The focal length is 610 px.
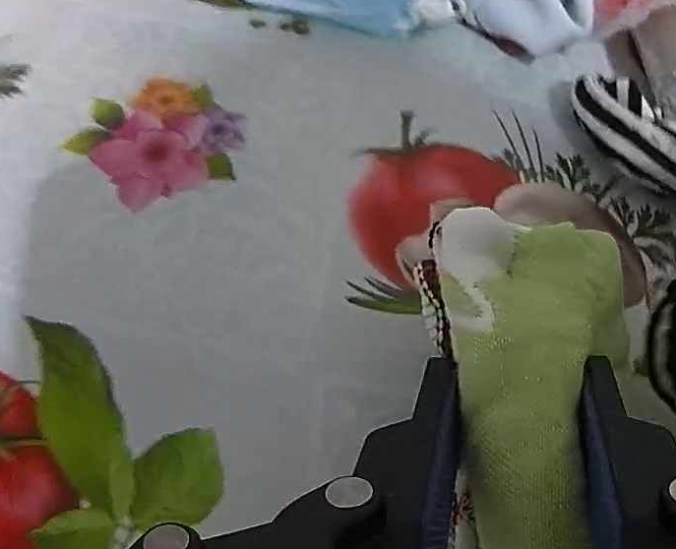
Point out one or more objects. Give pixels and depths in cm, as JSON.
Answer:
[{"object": "green cloth", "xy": [542, 417], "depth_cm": 9.9}]

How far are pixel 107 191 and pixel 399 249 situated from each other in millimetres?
90

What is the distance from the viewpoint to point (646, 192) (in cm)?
20.8

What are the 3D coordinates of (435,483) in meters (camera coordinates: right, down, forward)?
(0.013, 0.031, 0.087)

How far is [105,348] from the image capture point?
0.148 metres

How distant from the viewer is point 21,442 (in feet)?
0.429

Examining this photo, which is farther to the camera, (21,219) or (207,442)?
(21,219)

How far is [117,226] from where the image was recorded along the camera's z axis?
0.547ft

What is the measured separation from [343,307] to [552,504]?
8.3 cm

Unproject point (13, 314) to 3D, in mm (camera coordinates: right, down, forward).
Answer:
(-89, 12, 147)

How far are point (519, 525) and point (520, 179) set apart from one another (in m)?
0.135

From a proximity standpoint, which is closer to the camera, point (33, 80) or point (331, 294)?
point (331, 294)

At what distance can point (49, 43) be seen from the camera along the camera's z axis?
0.202 m

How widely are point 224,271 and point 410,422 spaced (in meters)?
0.082

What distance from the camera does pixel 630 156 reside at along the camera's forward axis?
0.621 feet

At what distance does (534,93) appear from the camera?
230 millimetres

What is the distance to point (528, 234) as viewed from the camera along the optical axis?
12.0 cm

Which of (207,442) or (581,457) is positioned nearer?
(581,457)
